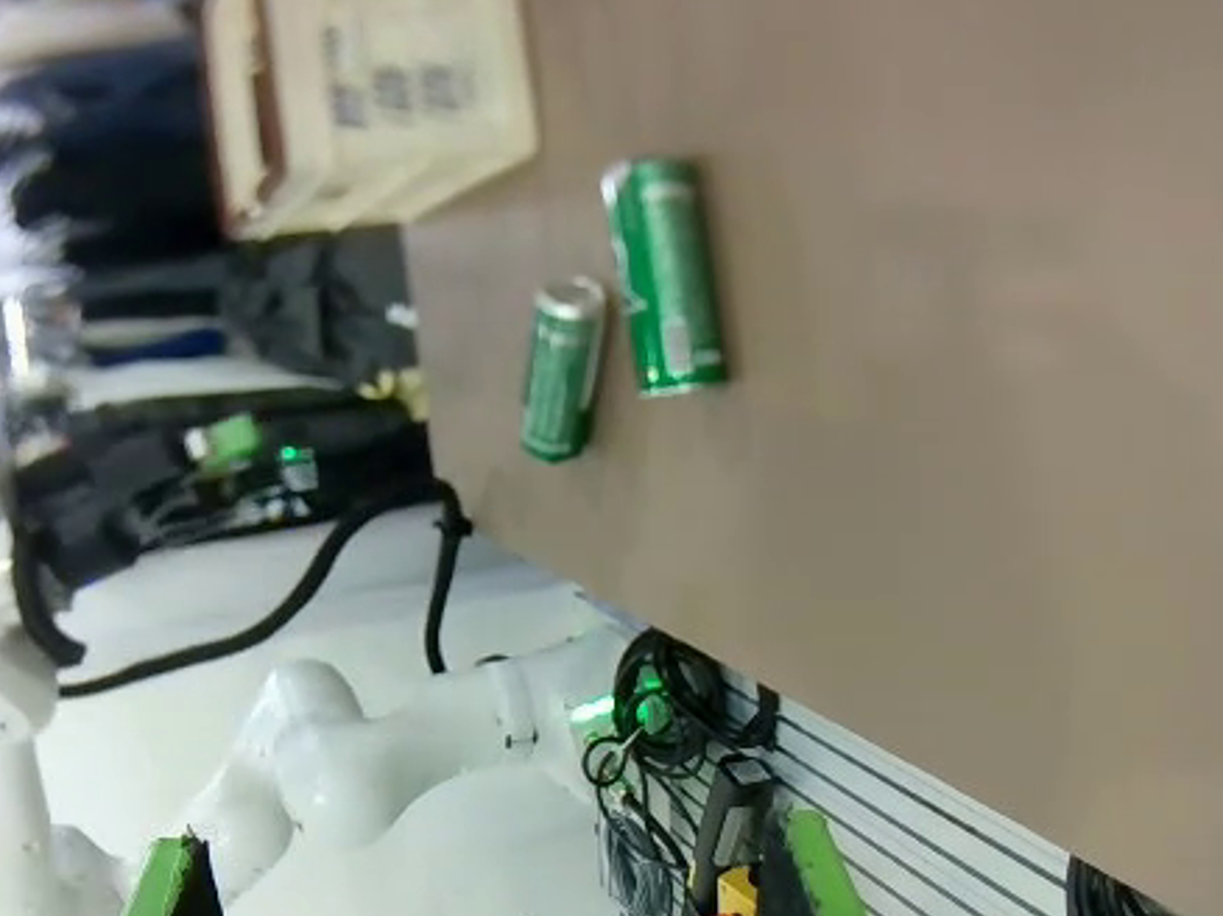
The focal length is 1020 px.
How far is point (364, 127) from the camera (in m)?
0.667
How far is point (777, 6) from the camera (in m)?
0.439
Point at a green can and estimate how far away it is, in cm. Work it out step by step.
Location: (660, 247)
Edges: (647, 160), (683, 392)
Size in pixels = √((683 - 647)² + (392 - 160)²) = 235 px
Real size ≈ 12.9 cm
Distance = focal length · real size / size in pixels = 1020 · 12.9 / 235 = 56.0 cm
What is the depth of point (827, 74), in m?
0.418
